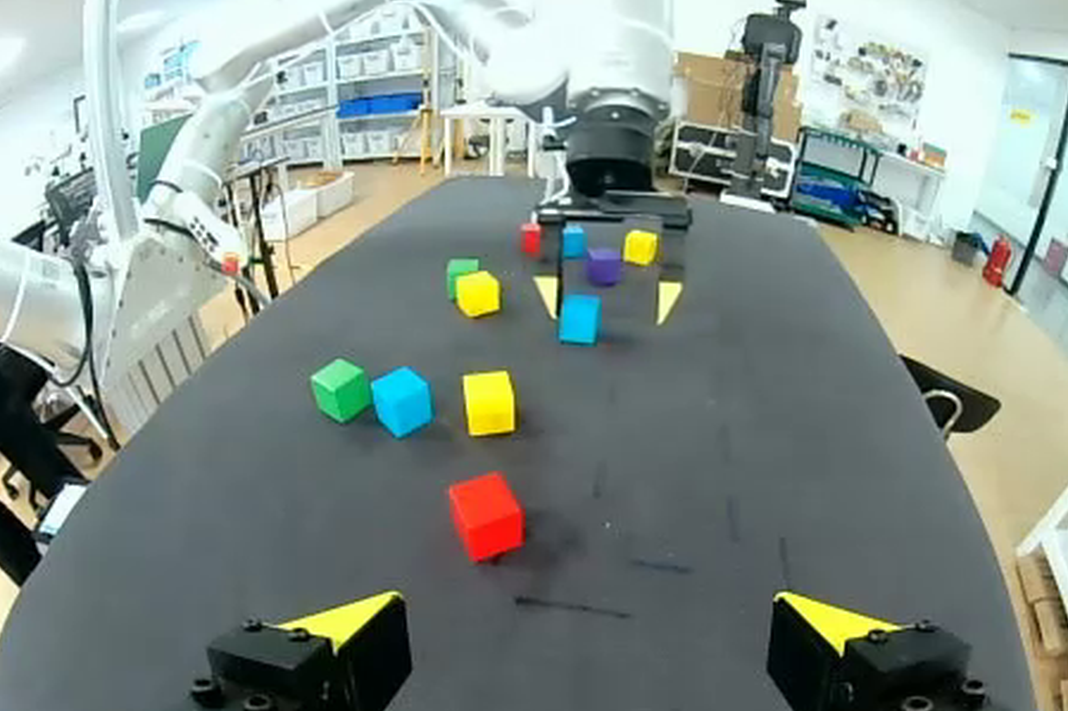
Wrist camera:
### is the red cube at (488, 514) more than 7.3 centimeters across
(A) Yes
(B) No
B

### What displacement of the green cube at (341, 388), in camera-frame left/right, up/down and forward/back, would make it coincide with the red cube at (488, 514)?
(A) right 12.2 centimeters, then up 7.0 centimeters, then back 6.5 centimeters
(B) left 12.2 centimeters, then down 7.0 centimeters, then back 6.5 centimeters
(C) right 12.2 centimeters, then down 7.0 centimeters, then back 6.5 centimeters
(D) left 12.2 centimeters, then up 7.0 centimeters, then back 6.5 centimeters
C

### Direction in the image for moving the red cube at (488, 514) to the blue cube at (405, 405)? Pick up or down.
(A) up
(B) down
A

